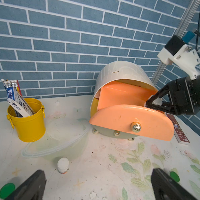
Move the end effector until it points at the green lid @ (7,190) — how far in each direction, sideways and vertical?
left: 0.218 m, then down: 0.199 m
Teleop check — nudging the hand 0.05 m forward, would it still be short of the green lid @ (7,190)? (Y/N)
Y
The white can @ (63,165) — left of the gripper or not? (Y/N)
Y
